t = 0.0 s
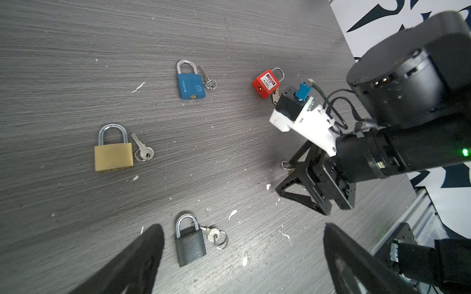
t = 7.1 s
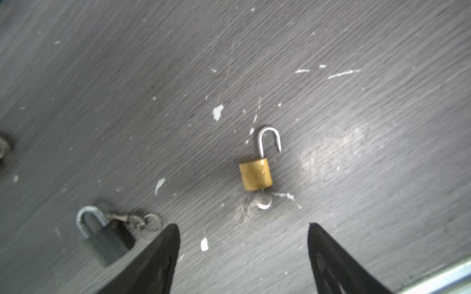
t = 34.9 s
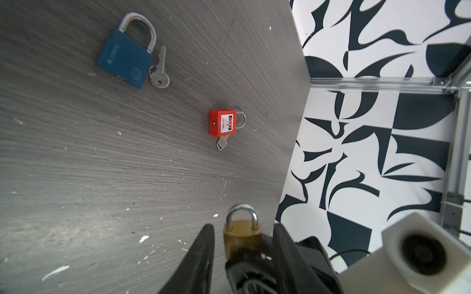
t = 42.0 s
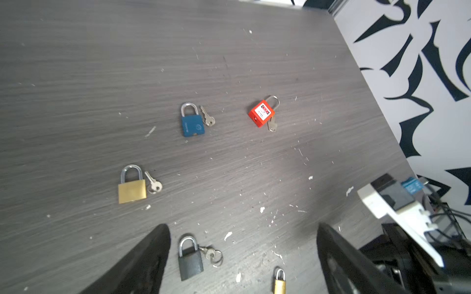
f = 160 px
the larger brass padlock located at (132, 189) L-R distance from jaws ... 16.3 centimetres left.
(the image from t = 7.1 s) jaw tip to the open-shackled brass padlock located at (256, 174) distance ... 3.9 centimetres.
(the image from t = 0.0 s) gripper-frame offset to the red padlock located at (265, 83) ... 4.9 centimetres right, 3.6 centimetres up, 26.8 centimetres forward.
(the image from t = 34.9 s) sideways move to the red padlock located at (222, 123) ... 2.8 centimetres left.
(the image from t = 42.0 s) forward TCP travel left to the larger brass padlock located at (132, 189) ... 13.1 centimetres.
